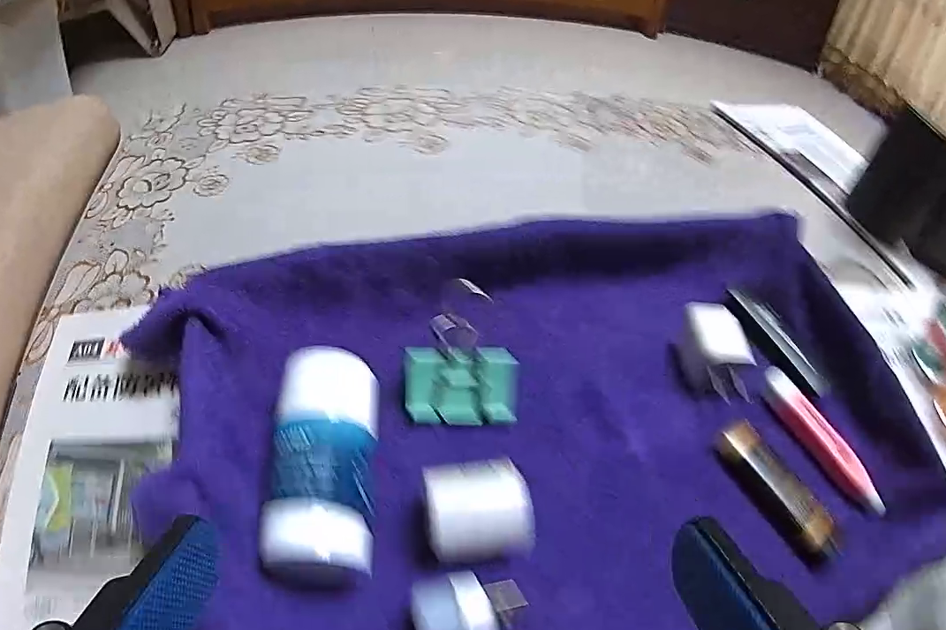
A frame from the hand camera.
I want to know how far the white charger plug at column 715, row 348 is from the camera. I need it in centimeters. Roughly 22.2 centimeters from the viewpoint.
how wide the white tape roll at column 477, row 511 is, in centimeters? 3.5 centimeters, roughly.
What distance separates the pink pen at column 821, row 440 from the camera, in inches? Roughly 8.4 inches from the viewpoint.
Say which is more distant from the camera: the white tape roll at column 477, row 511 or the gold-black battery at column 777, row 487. Farther: the gold-black battery
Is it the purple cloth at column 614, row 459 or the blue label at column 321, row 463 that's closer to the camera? The blue label is nearer the lens.
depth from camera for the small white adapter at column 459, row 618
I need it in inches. 6.0 inches.
